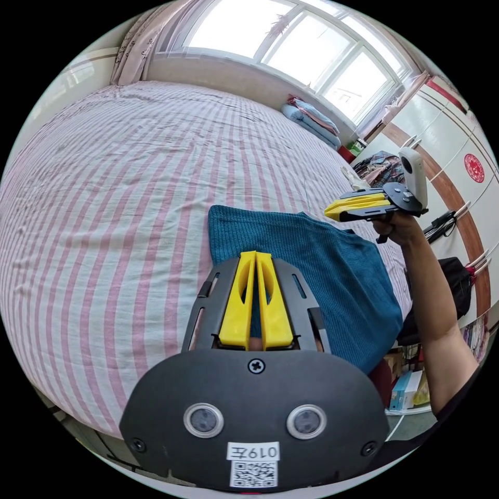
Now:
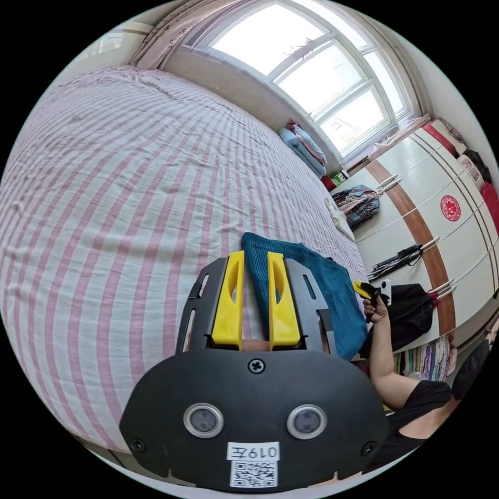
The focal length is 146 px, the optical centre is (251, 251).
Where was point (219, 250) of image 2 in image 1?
[174, 230]
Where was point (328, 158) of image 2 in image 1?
[340, 127]
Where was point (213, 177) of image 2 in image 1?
[184, 158]
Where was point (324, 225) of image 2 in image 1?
[341, 194]
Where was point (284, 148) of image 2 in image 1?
[286, 123]
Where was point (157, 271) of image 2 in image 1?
[109, 259]
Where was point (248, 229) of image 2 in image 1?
[221, 203]
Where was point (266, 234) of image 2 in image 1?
[248, 206]
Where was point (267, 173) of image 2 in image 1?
[259, 145]
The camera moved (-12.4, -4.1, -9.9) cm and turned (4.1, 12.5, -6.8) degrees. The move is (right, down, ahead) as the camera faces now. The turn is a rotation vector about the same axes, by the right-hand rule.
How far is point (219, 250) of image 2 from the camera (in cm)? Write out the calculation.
Match in image 1: (174, 230)
Lens distortion: too large to triangulate
Estimated depth ≈ 32.6 cm
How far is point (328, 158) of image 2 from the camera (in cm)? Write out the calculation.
Match in image 1: (340, 127)
Lens distortion: too large to triangulate
Estimated depth ≈ 243.7 cm
